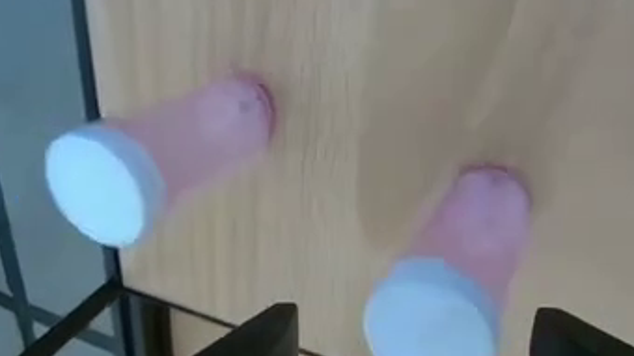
Only counting the approach direction, the pink bottle at x=127, y=163 is forward of the fingertip plane by 0.03 meters.
As shown by the wrist cam, the gripper reaches the pink bottle at x=127, y=163 in aim by moving up.
Relative to the end effector, the low light-wood shelf board at x=625, y=41 falls on the right.
To grasp the pink bottle at x=127, y=163, the jaws have to slide left.
